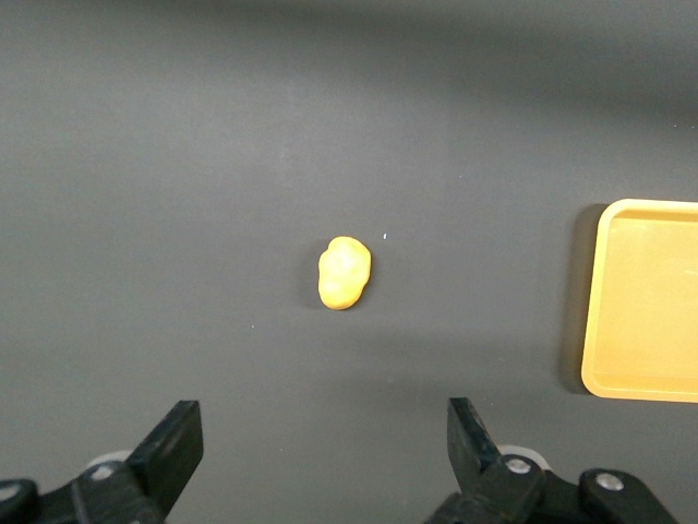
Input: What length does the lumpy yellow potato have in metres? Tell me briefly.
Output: 0.091 meters or so.
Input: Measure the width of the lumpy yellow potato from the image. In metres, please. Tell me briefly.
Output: Probably around 0.061 meters.
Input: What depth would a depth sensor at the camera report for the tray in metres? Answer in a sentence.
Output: The depth is 0.574 meters.
